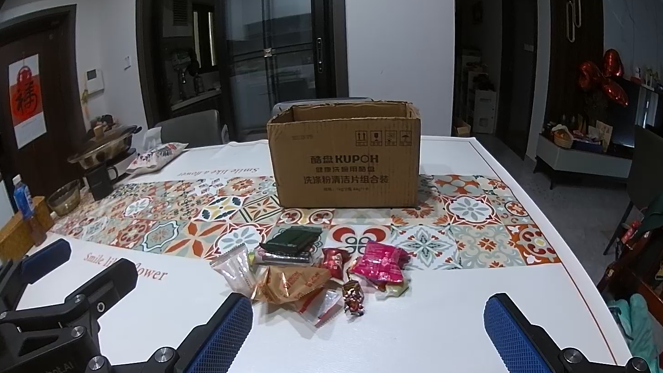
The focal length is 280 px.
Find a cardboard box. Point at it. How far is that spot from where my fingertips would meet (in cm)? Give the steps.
Where the fingertips would meet: pixel (371, 288), depth ≈ 12.9 cm
Cardboard box: pixel (355, 154), depth ≈ 41.6 cm
Ahead = object depth − fingertip depth = 41.6 − 12.9 = 28.7 cm
Right of the fingertips ≈ -2.1 cm
Down from the fingertips ≈ -12.0 cm
Distance = √(ahead² + right² + down²) = √(28.7² + (-2.1)² + (-12.0)²) = 31.2 cm
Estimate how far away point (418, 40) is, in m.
1.32
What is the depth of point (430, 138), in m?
0.81
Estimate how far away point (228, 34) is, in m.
1.40
